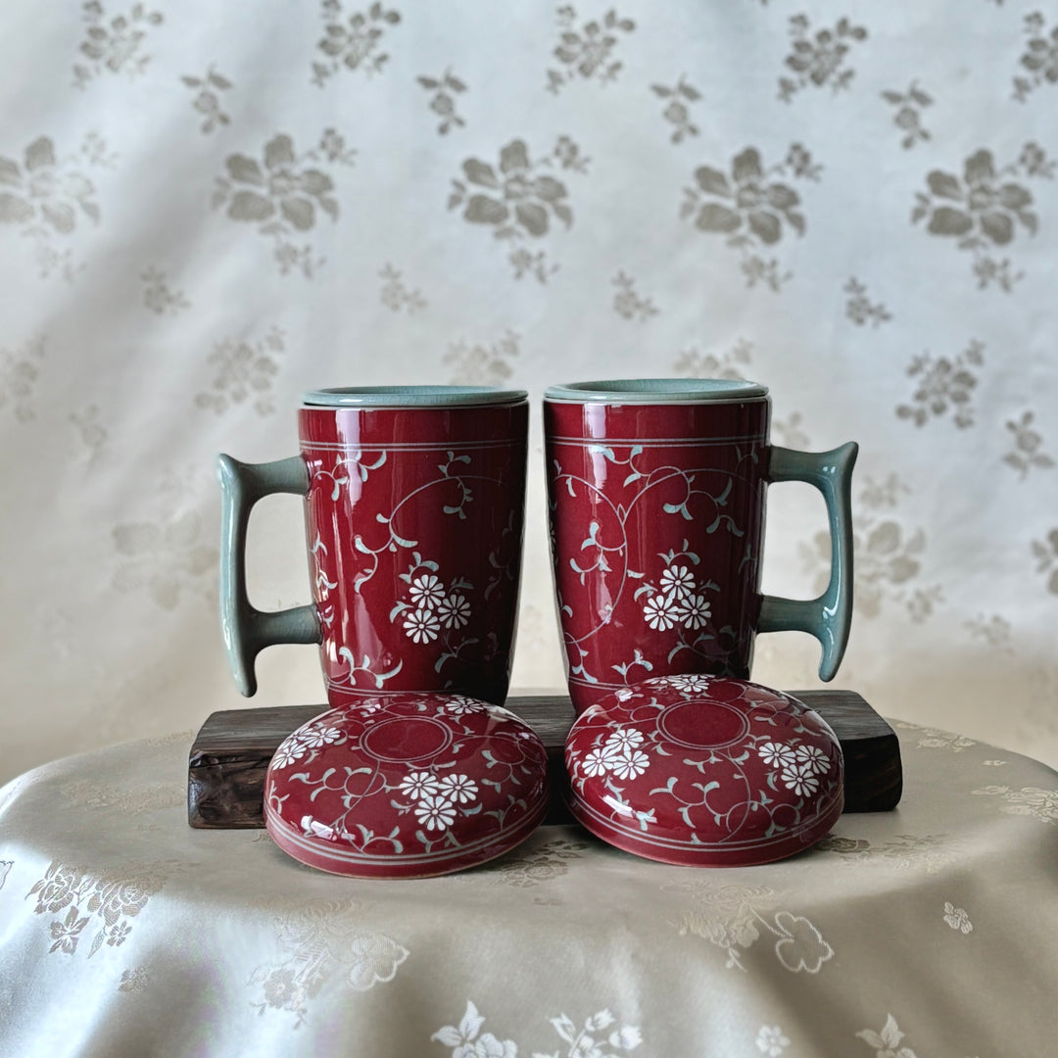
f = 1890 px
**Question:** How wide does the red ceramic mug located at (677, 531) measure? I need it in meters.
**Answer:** 0.12

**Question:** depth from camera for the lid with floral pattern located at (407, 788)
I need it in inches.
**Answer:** 26

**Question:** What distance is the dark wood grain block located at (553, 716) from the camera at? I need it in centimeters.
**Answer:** 78

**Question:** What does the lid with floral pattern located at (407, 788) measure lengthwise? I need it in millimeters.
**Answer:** 100

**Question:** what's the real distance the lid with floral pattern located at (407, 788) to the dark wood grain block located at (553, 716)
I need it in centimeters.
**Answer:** 13

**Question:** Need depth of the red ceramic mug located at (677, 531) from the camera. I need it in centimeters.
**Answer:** 74

